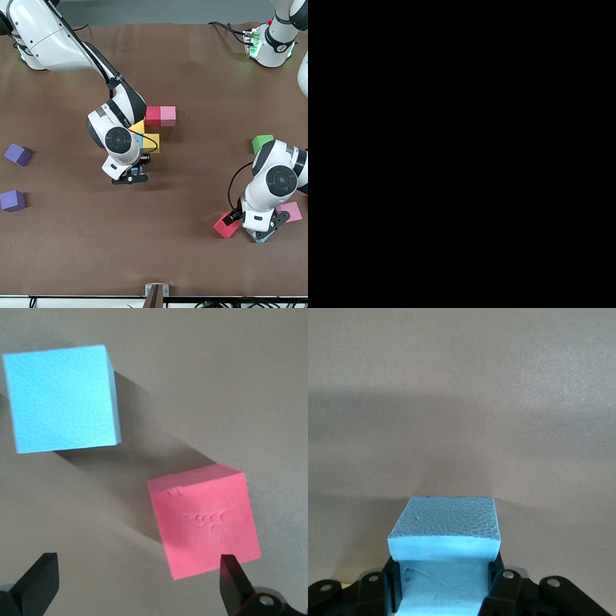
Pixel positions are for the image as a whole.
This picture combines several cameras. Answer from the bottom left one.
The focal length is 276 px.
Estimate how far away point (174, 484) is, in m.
0.185
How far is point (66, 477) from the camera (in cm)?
22.9
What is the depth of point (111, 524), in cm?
23.5
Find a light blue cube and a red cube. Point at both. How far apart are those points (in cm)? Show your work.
Light blue cube: at (62, 399), depth ≈ 16.4 cm
Red cube: at (205, 521), depth ≈ 17.7 cm
Difference in the image plane ≈ 11.5 cm
Depth difference = 17.7 − 16.4 = 1.3 cm
Straight-line distance = √(difference in the image plane² + depth difference²) = √(11.5² + 1.3²) = 11.6 cm
